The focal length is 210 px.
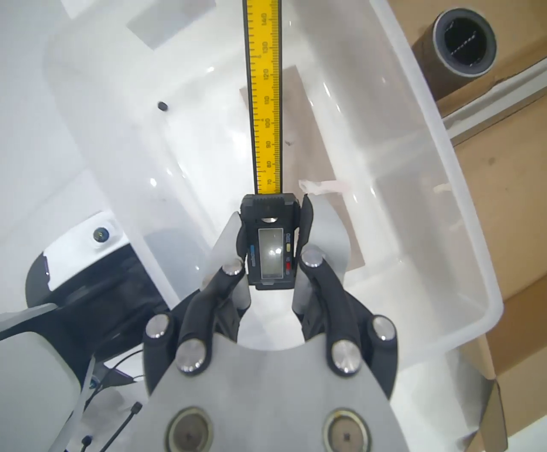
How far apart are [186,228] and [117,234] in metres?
0.545

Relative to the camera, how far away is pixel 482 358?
163mm

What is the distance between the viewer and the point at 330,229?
0.320 ft

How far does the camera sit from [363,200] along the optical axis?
0.676ft

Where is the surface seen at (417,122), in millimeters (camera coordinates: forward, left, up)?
(111, -80, 52)

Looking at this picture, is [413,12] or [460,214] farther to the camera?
[413,12]

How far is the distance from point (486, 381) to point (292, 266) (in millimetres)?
346

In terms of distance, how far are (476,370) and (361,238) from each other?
24.2 cm

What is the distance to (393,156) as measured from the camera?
0.490ft

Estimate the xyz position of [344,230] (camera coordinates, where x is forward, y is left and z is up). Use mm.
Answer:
(98, -34, -7)

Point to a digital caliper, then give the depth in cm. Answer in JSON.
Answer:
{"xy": [266, 107], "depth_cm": 10.1}

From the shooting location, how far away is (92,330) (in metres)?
0.613

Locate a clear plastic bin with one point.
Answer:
(444,141)

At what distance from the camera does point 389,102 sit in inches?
4.84

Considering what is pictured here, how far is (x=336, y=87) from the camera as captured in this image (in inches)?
7.09

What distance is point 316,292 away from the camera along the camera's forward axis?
79mm

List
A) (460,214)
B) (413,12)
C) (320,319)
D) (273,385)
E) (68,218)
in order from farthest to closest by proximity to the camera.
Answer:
(68,218), (413,12), (460,214), (320,319), (273,385)

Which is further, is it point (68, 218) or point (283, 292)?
point (68, 218)

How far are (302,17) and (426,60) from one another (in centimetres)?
11.1
